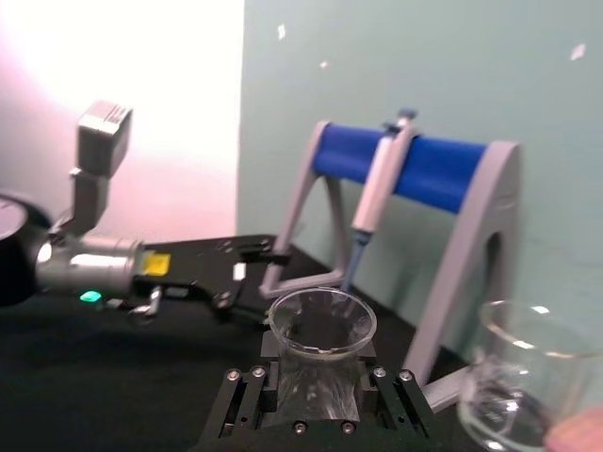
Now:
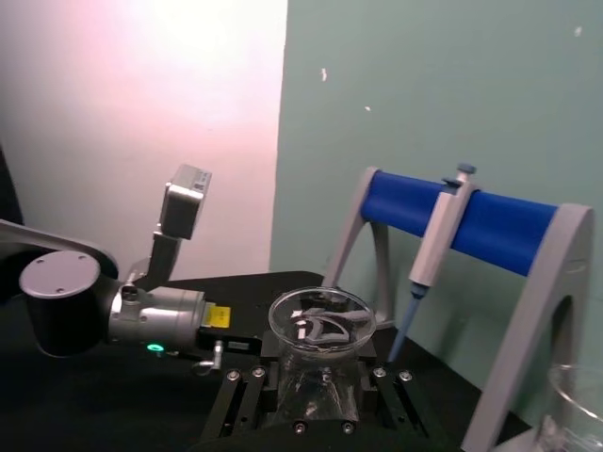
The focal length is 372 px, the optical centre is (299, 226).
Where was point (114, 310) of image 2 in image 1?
[42, 259]
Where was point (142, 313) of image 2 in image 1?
[73, 260]
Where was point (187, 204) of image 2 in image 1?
[99, 140]
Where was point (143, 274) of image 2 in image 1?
[69, 218]
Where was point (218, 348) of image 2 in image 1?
[155, 295]
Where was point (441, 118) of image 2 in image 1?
[392, 68]
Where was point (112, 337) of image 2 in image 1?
[42, 287]
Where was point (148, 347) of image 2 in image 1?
[81, 297]
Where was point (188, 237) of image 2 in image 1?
[108, 176]
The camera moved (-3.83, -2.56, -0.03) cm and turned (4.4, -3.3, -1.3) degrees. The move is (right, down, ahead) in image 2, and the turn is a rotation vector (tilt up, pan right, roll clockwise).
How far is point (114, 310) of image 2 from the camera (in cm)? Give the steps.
In image 1: (42, 259)
Lens distortion: small
Without the rotation = (42, 259) rotated by (-4.4, 3.3, 1.3) degrees = (69, 281)
Parallax in x = 69 - 114 = -45 px
Pixels from centre = 69 - 299 = -230 px
Depth = (focal length * move right - pixels from centre * move ahead) / parallax = (372 * (-3.83) - (-230) * (-0.03)) / (-45) = (-1424.76 - 6.9) / (-45) = -1431.66 / (-45) = 31.8 cm
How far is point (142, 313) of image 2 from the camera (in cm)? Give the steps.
In image 1: (73, 260)
Lens distortion: small
Without the rotation = (73, 260) rotated by (-4.4, 3.3, 1.3) degrees = (98, 283)
Parallax in x = 98 - 142 = -44 px
Pixels from centre = 98 - 299 = -201 px
Depth = (focal length * move right - pixels from centre * move ahead) / parallax = (372 * (-3.83) - (-201) * (-0.03)) / (-44) = (-1424.76 - 6.03) / (-44) = -1430.79 / (-44) = 32.5 cm
